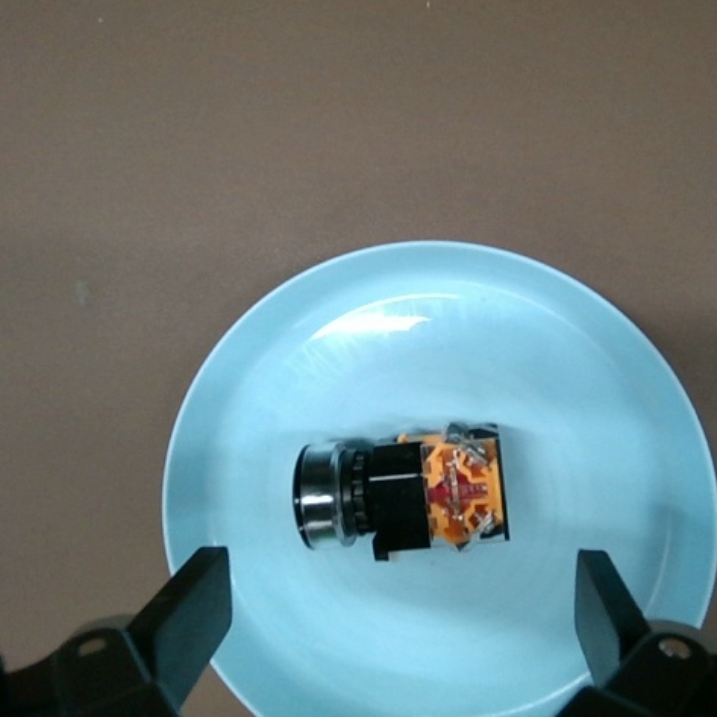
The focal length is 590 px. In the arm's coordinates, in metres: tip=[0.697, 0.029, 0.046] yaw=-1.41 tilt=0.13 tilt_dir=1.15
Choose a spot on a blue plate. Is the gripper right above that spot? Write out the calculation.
Blue plate: at (632, 399)
Spot straight below the gripper: (413, 558)
Error right in the image: about 0.071 m
Error up in the image: about 0.047 m
Image right, in the arm's axes = (cos(yaw), sin(yaw)) = (cos(-1.41), sin(-1.41)) = (0.160, -0.987)
Image up, in the arm's axes = (-sin(yaw), cos(yaw)) = (0.987, 0.160)
Move = error right * image right + error up * image up = 0.071 * (0.160, -0.987) + 0.047 * (0.987, 0.160) = (0.058, -0.063) m
New position = tip + move = (0.697, 0.029) + (0.058, -0.063) = (0.755, -0.034) m
Distance to move = sqrt(0.058^2 + (-0.063)^2) = 0.086 m
Lined up (within 0.02 m)? 0.086 >= 0.02, so no
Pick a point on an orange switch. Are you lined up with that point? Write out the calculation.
Orange switch: at (405, 497)
Spot straight below the gripper: (413, 558)
Error right in the image: about -0.002 m
Error up in the image: about 0.019 m
Image right, in the arm's axes = (cos(yaw), sin(yaw)) = (cos(-1.41), sin(-1.41)) = (0.160, -0.987)
Image up, in the arm's axes = (-sin(yaw), cos(yaw)) = (0.987, 0.160)
Move = error right * image right + error up * image up = -0.002 * (0.160, -0.987) + 0.019 * (0.987, 0.160) = (0.018, 0.005) m
New position = tip + move = (0.697, 0.029) + (0.018, 0.005) = (0.715, 0.034) m
Distance to move = sqrt(0.018^2 + 0.005^2) = 0.019 m
Lined up (within 0.02 m)? 0.019 < 0.02, so yes
